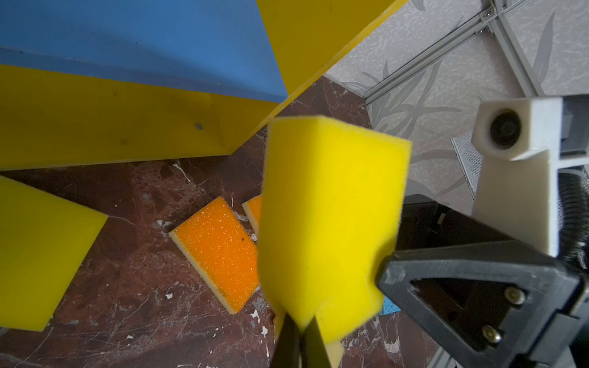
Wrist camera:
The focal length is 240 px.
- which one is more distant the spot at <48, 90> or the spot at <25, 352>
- the spot at <48, 90>
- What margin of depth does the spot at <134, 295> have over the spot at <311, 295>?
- 5.9 in
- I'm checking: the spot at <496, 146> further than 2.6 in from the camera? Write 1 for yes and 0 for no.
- 1
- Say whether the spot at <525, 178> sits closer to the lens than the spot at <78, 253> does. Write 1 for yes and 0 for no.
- 1
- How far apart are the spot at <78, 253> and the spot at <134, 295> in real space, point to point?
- 2.5 in
